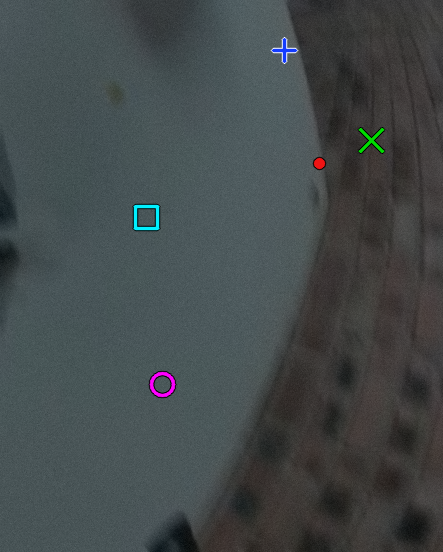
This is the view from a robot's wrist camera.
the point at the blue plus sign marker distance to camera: 32.6 centimetres
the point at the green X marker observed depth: 69.3 centimetres
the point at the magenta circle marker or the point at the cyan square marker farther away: the point at the magenta circle marker
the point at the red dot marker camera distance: 54.5 centimetres
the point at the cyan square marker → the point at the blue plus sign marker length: 33.6 centimetres
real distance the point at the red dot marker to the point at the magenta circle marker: 50.3 centimetres
